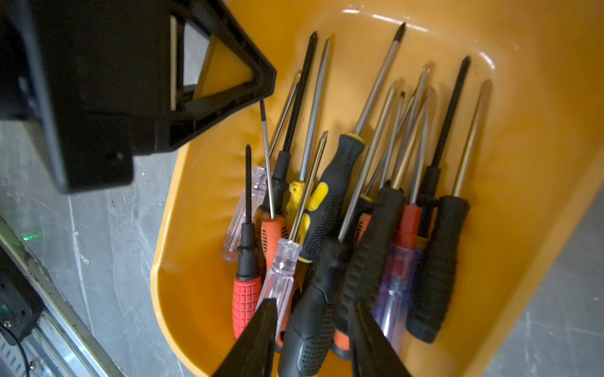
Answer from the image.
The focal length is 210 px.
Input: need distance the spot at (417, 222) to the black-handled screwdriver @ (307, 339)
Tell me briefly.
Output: Around 91 millimetres.
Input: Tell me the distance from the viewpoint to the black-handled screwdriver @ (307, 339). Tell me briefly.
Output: 120 millimetres from the camera.
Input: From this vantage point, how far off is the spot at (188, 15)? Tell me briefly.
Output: Depth: 82 millimetres.
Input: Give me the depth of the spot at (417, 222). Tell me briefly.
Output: The depth is 129 millimetres.
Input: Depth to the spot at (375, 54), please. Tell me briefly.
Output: Close to 145 millimetres.
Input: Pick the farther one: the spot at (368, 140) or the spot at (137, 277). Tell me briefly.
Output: The spot at (137, 277) is more distant.
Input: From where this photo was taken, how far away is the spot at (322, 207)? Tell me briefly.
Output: About 137 millimetres.
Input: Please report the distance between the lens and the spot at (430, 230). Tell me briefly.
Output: Around 135 millimetres.
